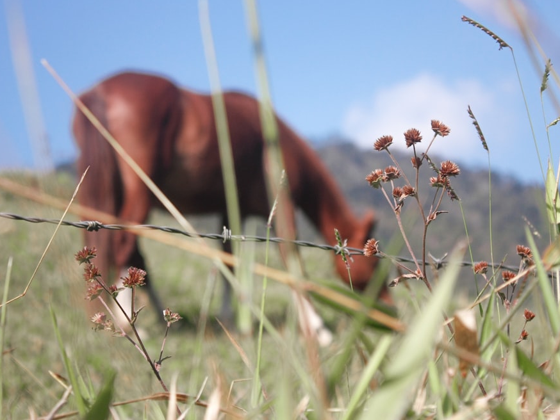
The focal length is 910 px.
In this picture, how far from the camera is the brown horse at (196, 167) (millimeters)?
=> 4821 millimeters
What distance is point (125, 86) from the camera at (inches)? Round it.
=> 188 inches
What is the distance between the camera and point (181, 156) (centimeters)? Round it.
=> 479 centimeters
